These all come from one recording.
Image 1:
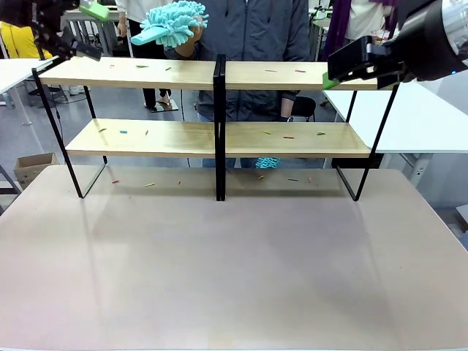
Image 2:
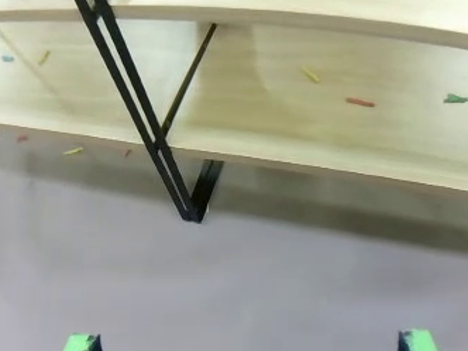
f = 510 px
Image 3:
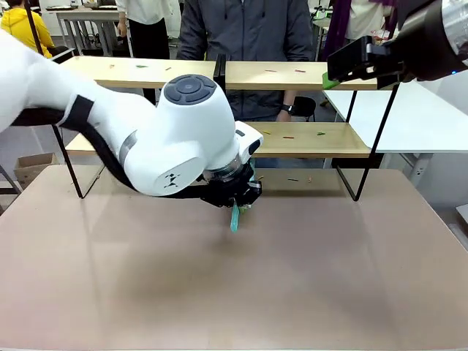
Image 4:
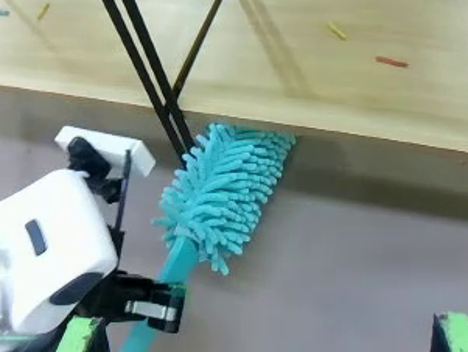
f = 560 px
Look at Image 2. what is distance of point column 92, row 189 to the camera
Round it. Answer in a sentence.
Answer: I'd estimate 28 inches.
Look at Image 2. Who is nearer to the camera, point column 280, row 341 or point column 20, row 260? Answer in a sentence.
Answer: That's point column 280, row 341.
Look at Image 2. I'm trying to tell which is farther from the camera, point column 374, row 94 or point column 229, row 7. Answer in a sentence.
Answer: Point column 374, row 94 sits farther back.
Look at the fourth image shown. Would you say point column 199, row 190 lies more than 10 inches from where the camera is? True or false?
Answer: true
